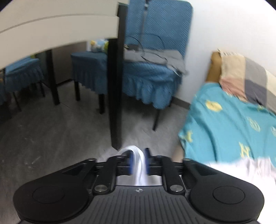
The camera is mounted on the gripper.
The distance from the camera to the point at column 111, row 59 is 40.4 centimetres.
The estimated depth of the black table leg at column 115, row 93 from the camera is 49.2 centimetres.
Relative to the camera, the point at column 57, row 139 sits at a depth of 70.8 centimetres.
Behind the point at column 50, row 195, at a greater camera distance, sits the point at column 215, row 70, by 61.5 centimetres.
